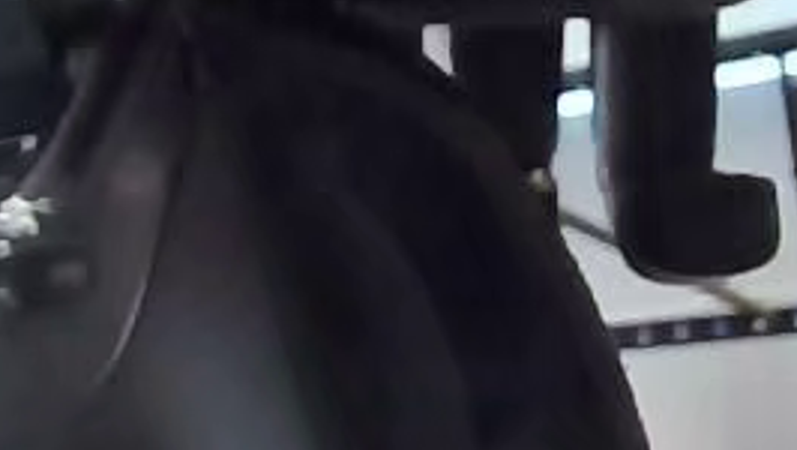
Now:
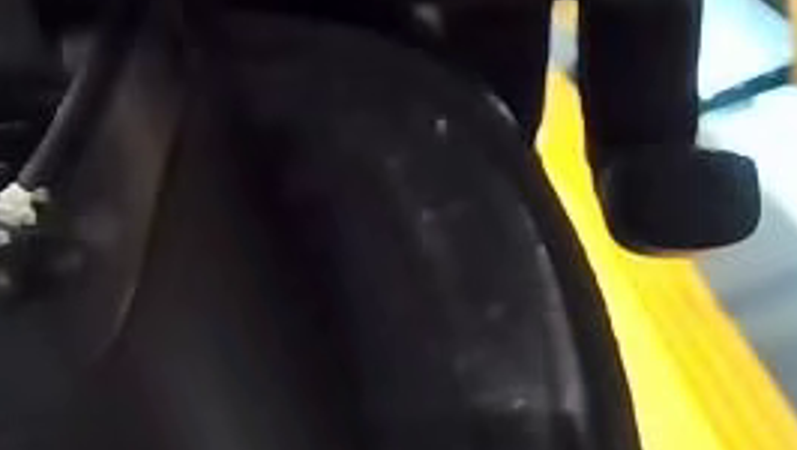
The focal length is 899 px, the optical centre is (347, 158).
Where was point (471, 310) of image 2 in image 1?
moved
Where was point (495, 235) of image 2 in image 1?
moved
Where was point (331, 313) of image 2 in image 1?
moved
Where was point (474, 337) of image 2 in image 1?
moved
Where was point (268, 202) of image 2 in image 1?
moved
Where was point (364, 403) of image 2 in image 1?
moved
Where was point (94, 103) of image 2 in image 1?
on the gripper
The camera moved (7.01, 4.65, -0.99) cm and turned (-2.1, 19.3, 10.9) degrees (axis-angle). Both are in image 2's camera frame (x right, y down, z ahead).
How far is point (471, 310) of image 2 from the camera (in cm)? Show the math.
Match in image 1: it moved, so can't triangulate
Depth by eye ~ 8.4 cm
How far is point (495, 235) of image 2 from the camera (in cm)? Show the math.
Match in image 1: it moved, so can't triangulate
Depth by eye ~ 8.3 cm
